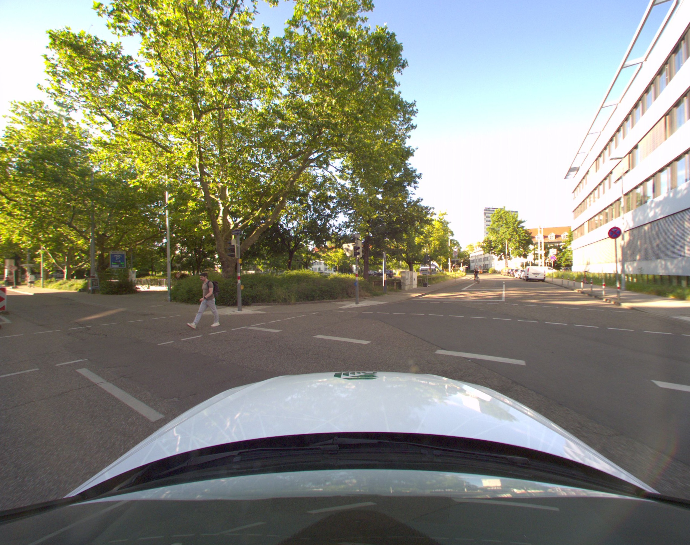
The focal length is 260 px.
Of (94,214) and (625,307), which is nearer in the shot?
(625,307)

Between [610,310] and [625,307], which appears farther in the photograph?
[625,307]

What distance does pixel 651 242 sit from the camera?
69.4 ft

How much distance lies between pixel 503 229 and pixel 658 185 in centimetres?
5593

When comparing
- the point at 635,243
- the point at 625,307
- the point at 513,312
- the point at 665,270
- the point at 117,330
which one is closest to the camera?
the point at 117,330

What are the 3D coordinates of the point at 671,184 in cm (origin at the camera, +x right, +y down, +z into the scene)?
(2358, -626, 1832)

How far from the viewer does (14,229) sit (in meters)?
31.7

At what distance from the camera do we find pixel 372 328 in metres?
7.42

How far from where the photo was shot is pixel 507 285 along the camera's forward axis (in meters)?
23.8

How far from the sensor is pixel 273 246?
1016 inches

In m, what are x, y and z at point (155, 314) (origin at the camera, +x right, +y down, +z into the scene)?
(-8.11, 1.78, 11.58)

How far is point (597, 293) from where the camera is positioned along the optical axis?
606 inches

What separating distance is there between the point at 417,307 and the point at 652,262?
78.3 feet

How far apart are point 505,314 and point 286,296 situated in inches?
376

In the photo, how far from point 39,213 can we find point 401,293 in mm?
28394

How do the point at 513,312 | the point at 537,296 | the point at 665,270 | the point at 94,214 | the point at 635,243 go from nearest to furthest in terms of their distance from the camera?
the point at 513,312, the point at 537,296, the point at 665,270, the point at 94,214, the point at 635,243

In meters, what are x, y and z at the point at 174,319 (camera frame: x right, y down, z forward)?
(-6.35, 1.72, 10.04)

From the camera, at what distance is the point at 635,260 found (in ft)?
78.9

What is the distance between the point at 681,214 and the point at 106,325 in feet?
105

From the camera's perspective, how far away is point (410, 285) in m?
21.8

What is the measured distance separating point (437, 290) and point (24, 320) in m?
22.4

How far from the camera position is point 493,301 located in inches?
495

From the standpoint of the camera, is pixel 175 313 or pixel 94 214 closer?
pixel 175 313
